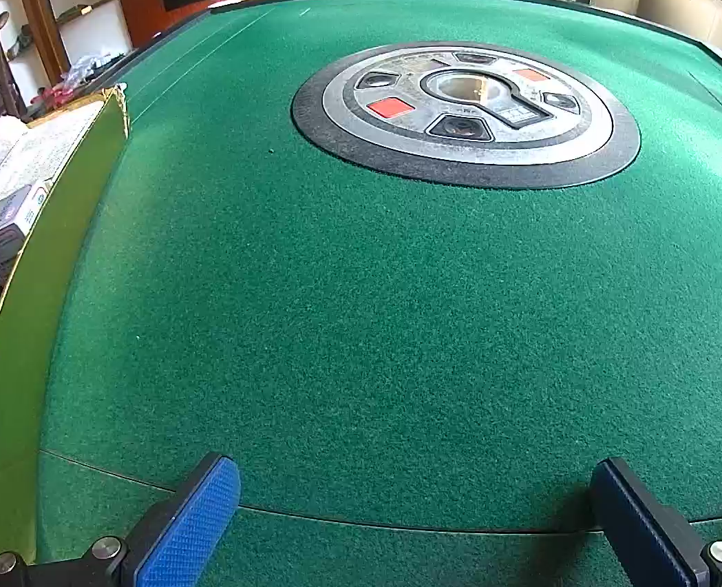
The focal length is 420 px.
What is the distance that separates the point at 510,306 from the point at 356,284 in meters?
0.056

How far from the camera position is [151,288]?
16.9cm

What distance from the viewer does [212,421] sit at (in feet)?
0.417

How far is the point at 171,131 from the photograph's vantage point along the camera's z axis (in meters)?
0.269

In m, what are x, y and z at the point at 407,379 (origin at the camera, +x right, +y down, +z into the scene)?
(0.014, 0.027, 0.129)

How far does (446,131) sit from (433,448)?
17.1 centimetres

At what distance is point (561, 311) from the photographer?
139 mm

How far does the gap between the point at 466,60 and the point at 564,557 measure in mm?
329

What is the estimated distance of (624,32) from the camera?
0.410 metres

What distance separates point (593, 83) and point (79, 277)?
0.367m

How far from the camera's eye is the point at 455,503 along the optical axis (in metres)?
0.103

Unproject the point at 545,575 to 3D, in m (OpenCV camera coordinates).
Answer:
(0.047, 0.074, 0.086)

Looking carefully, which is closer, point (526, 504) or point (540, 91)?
point (526, 504)

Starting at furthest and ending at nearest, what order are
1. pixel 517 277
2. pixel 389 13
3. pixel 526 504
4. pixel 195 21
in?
pixel 195 21 → pixel 389 13 → pixel 517 277 → pixel 526 504

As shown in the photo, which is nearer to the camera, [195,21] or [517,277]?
[517,277]

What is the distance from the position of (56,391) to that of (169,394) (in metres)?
0.063

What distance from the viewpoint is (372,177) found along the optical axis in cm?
19.8

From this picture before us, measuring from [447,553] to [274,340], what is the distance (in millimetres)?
89

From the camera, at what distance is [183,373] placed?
140 millimetres

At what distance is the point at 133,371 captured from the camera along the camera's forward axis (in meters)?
0.143

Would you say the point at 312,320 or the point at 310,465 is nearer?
the point at 310,465

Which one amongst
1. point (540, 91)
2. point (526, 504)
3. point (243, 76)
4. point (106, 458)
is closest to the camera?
point (526, 504)

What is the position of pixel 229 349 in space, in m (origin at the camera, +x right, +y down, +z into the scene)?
(-0.047, 0.019, 0.144)
